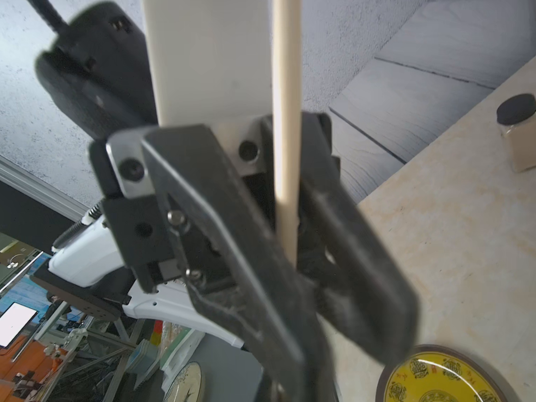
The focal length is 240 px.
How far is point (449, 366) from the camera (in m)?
0.305
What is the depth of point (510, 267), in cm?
32.4
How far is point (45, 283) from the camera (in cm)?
29.8
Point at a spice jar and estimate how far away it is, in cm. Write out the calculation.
Position in the image: (518, 119)
Endpoints: (513, 96), (533, 166)
Size in the image = √((533 − 513)² + (166 − 96)²) = 73 px
Actual size ≈ 10.4 cm
Distance from the camera = focal length × actual size / size in the image = 240 × 10.4 / 73 = 34.2 cm
